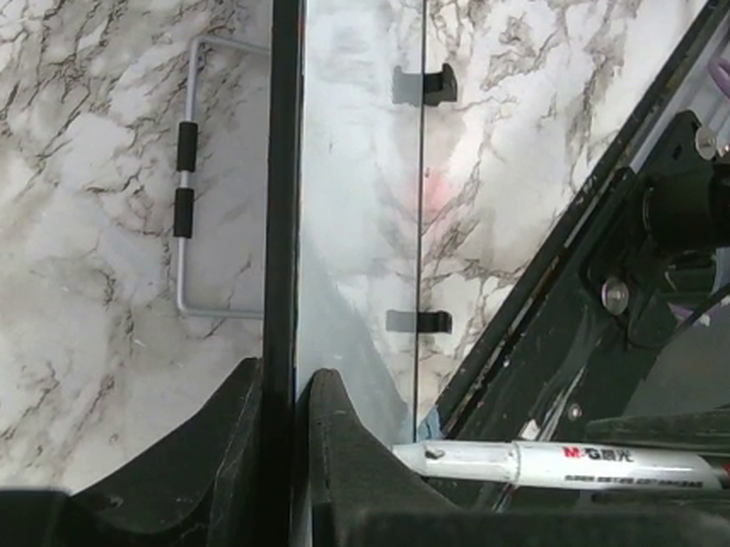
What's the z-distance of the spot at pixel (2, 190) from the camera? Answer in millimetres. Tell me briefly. 309 millimeters from the camera.
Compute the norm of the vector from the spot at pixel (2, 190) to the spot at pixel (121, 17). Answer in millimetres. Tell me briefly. It's about 111 millimeters.
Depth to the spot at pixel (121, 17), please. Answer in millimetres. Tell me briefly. 345 millimeters or so.
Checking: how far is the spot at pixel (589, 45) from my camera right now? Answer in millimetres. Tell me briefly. Roughly 543 millimeters.
